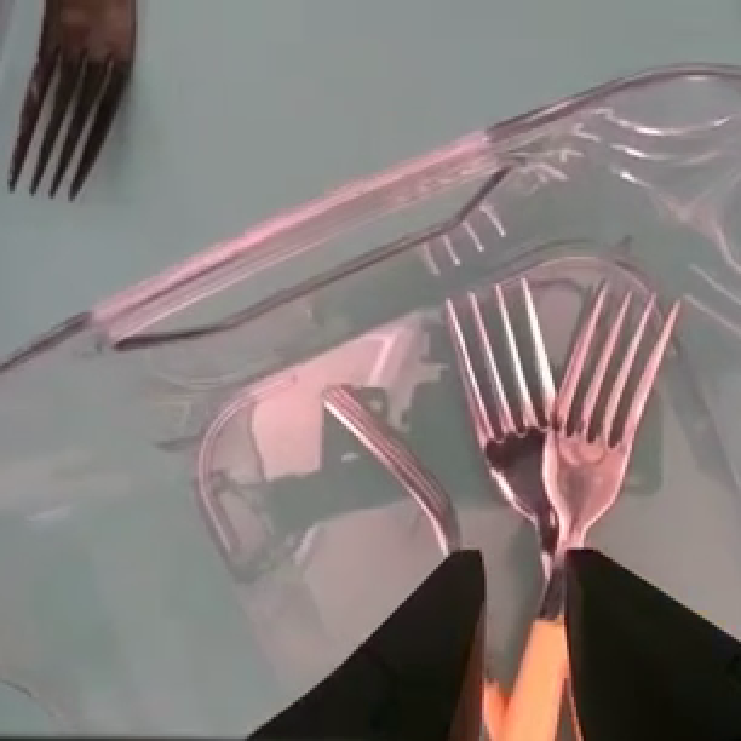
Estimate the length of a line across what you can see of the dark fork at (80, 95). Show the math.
True size ≈ 2.6 cm
Opposite edges: (27, 85), (117, 103)
Apparent size = √((117 - 27)² + (103 - 85)²) = 92 px
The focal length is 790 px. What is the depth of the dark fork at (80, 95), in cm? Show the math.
Distance from the camera = focal length × true size / apparent size = 790 × 2.6 / 92 = 22.3 cm
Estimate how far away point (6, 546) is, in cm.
23.1
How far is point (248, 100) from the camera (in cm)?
21.4
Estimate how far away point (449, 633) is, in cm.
7.7
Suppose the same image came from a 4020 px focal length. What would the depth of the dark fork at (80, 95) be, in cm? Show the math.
Distance from the camera = focal length × true size / apparent size = 4020 × 2.6 / 92 = 113.6 cm
